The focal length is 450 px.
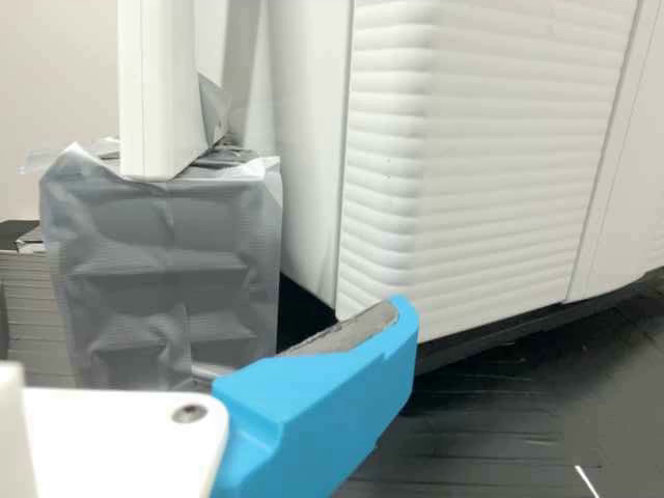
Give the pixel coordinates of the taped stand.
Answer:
[161, 271]

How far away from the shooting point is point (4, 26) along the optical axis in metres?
0.458

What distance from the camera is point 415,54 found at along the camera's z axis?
115 mm

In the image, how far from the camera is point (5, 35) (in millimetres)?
461
